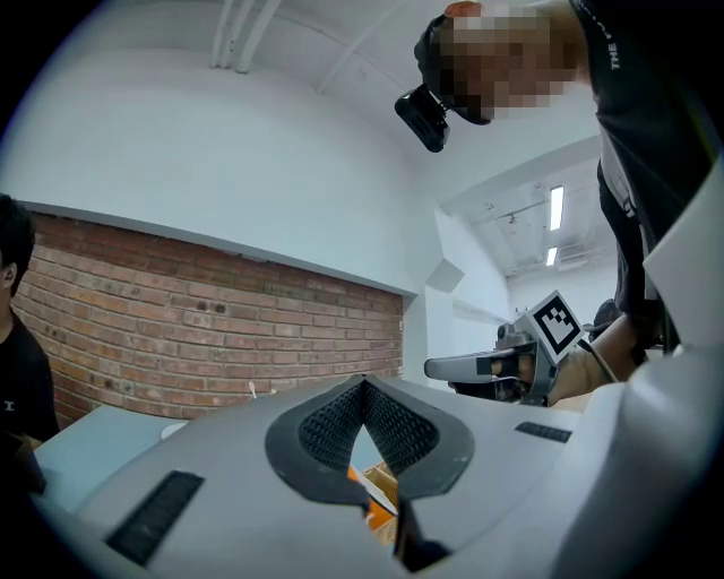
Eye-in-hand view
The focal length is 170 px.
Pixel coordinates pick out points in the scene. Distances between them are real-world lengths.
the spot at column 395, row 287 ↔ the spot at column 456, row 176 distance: 1056 millimetres
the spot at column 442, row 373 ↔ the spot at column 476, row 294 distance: 2343 millimetres
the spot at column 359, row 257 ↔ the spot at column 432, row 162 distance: 1311 millimetres
